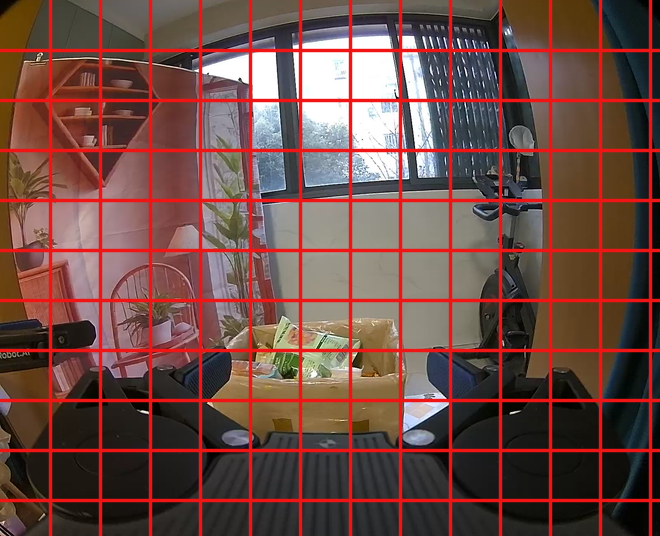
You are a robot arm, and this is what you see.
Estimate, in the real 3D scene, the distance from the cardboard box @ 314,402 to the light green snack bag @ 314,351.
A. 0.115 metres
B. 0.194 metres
A

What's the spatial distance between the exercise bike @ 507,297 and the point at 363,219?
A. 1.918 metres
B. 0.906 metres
B

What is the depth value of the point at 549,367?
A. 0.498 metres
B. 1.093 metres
A

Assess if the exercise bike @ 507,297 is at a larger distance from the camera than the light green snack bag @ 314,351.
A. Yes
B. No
A

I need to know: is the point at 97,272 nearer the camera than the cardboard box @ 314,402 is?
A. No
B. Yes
A

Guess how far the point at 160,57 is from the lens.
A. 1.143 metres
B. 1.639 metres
B

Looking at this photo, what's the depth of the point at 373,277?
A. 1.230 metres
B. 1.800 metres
B

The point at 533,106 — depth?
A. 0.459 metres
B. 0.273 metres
A

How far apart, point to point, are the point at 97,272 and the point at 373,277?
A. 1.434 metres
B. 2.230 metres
A

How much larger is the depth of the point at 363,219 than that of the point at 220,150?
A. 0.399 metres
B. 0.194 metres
A

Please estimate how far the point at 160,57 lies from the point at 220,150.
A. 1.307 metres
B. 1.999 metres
A

